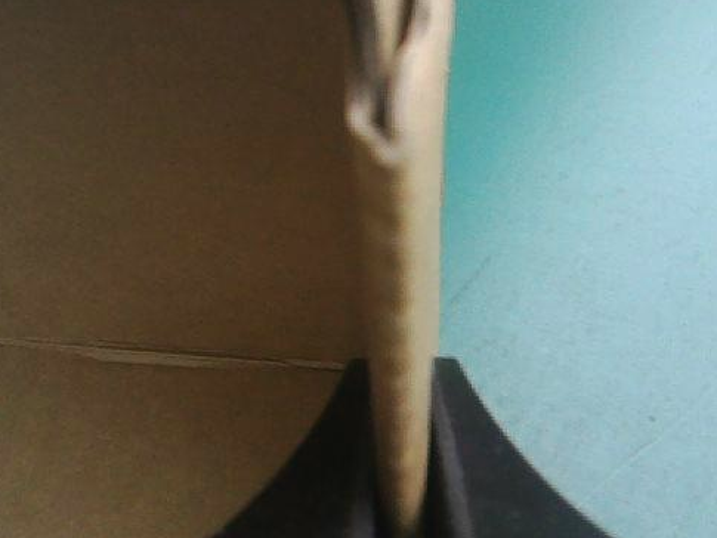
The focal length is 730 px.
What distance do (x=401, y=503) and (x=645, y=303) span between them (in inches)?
8.38

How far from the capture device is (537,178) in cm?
30.4

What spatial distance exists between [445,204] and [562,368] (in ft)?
0.263

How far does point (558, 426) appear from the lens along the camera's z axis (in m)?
0.257

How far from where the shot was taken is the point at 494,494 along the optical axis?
80 millimetres

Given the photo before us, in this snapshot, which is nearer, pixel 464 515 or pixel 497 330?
pixel 464 515

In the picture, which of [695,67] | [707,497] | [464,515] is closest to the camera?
[464,515]

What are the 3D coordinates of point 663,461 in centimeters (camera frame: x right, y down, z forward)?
(10.4, 6.6, 25.1)

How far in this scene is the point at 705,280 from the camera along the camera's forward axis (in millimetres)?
283

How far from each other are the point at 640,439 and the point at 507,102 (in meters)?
0.153

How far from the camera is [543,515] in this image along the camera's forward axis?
3.00 inches

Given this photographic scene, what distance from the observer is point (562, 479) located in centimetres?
24.9

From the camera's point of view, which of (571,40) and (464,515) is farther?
(571,40)

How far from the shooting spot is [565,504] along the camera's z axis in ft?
0.260

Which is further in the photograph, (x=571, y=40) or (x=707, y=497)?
(x=571, y=40)

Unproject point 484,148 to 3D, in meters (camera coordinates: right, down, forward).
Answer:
(0.054, -0.052, 0.311)

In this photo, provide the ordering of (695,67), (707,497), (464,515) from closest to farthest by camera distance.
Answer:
(464,515)
(707,497)
(695,67)

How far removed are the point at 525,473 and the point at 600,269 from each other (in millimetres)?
214

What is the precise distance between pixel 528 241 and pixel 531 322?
0.115 ft

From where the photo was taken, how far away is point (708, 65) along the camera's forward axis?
1.092 feet

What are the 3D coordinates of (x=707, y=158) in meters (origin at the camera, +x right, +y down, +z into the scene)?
(0.151, -0.048, 0.309)

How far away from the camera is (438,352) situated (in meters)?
0.268

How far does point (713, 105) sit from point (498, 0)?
0.369 ft
